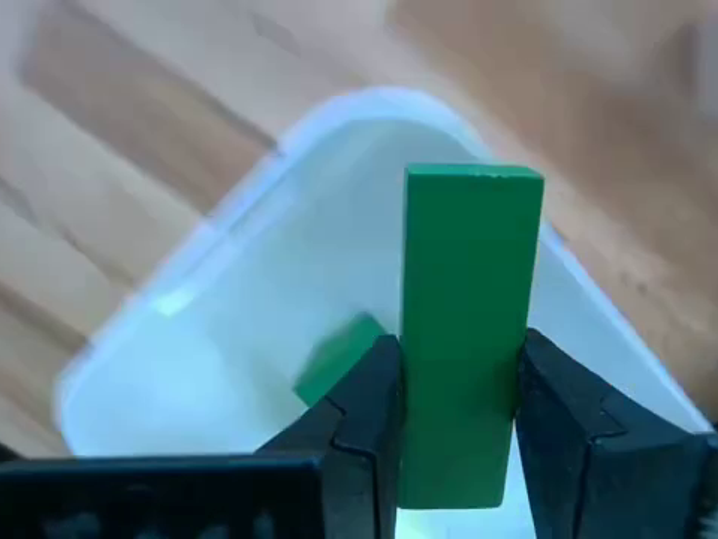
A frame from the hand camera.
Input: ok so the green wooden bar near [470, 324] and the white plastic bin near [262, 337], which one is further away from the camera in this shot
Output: white plastic bin
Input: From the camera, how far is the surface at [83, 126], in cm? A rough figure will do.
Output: 20
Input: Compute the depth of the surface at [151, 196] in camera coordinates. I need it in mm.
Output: 208
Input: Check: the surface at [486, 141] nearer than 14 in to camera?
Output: Yes
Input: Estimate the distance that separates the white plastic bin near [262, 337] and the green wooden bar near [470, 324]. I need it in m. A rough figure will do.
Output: 0.15
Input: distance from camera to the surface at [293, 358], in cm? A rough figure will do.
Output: 22
